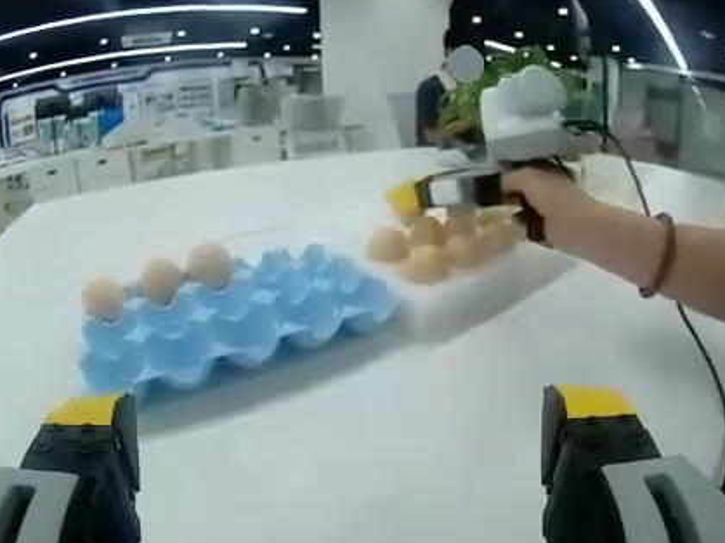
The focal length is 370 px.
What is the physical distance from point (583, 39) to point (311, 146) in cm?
230.1

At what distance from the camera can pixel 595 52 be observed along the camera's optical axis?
1634 millimetres

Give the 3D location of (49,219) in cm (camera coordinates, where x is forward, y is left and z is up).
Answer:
(58.7, 68.5, 8.9)

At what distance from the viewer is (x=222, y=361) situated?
25.5cm

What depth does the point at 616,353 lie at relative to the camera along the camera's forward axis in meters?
0.246

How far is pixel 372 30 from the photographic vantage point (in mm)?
3010

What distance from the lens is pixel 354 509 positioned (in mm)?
155

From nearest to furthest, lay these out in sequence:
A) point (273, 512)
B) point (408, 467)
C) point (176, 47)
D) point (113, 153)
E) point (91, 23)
point (273, 512)
point (408, 467)
point (113, 153)
point (91, 23)
point (176, 47)

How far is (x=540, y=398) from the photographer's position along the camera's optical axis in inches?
8.57

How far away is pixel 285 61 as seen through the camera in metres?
5.312

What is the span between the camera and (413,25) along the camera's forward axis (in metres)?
3.071

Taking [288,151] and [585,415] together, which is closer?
[585,415]

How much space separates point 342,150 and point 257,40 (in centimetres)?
360.7

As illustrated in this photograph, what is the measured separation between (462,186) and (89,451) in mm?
313

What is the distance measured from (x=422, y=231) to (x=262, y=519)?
27.2cm

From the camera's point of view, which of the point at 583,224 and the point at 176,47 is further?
the point at 176,47

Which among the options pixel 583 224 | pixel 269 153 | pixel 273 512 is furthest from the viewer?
pixel 269 153

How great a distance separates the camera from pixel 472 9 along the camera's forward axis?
12.760 ft

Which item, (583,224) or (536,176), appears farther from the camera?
(536,176)

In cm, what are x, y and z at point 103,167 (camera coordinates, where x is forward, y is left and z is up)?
(198.7, 176.9, 66.3)

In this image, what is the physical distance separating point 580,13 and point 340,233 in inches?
88.79

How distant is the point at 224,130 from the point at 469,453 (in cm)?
298.2

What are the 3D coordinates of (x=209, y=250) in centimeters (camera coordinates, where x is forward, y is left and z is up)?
(29.9, 13.2, 1.6)
